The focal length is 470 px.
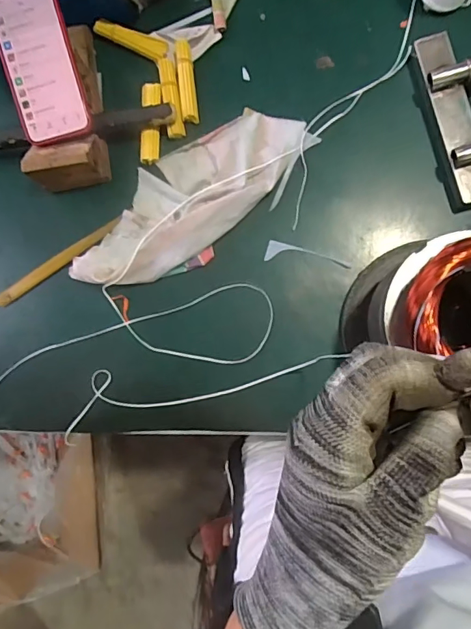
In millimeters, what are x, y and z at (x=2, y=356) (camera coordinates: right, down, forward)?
(-295, 53, 599)

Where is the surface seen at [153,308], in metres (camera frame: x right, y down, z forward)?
(-0.100, -0.007, 0.578)

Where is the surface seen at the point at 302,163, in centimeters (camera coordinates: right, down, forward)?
(8.0, -18.1, 56.7)

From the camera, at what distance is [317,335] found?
0.553 metres

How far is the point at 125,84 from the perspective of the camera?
1.947 feet

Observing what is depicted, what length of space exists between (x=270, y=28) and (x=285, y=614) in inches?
24.21

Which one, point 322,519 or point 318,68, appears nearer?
point 322,519

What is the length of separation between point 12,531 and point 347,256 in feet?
3.243

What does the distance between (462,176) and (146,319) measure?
39.6 centimetres

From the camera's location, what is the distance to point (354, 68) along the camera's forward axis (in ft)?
1.867

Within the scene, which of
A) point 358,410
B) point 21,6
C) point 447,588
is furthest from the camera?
point 21,6

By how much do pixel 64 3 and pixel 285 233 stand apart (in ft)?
1.262

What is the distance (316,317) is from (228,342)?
11.3cm

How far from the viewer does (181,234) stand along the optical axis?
21.55 inches

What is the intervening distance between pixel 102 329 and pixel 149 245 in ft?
0.389

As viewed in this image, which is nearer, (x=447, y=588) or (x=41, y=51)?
(x=447, y=588)

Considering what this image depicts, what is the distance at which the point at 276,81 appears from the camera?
0.580 metres

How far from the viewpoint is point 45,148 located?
55.8cm

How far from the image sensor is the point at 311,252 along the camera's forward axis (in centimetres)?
56.2

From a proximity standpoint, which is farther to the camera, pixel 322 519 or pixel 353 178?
pixel 353 178

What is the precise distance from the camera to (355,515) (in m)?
0.190

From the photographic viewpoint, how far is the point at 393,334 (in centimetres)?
41.8

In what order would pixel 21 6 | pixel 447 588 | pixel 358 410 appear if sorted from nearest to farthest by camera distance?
pixel 358 410, pixel 447 588, pixel 21 6
